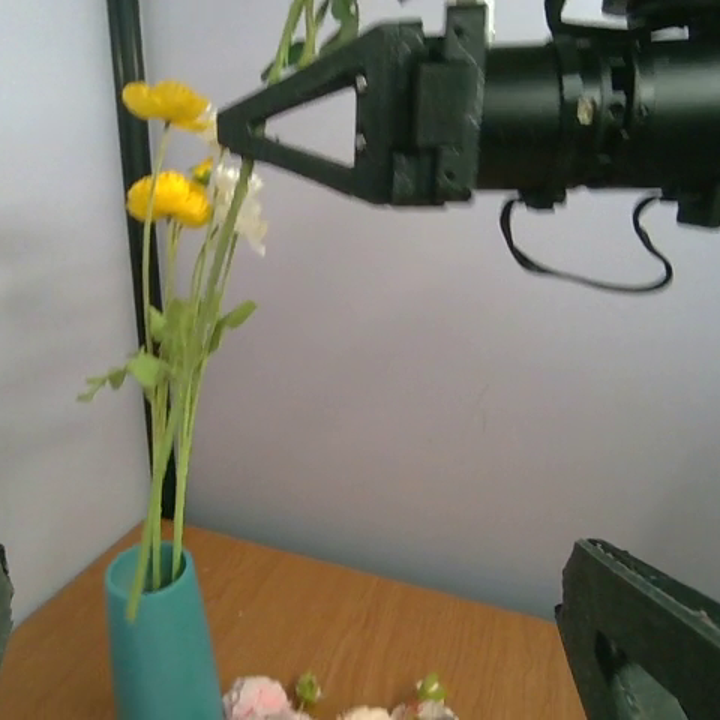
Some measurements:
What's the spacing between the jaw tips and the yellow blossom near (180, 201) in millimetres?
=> 431
